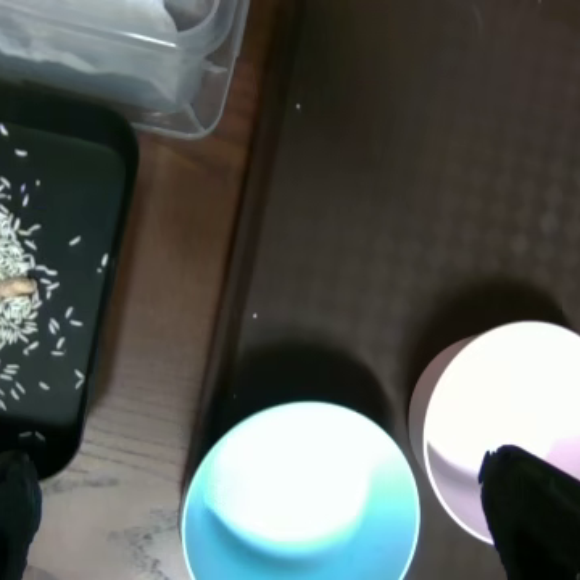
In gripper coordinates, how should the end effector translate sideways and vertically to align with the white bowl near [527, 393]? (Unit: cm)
Right 16 cm / down 12 cm.
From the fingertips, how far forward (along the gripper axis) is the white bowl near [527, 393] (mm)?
185 mm.
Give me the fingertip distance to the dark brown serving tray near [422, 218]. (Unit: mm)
258 mm.
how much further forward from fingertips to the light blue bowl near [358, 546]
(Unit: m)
0.12 m.
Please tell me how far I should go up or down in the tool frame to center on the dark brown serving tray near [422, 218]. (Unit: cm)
Down 3 cm.
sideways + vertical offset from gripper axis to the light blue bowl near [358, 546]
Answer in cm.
Right 6 cm / down 18 cm.
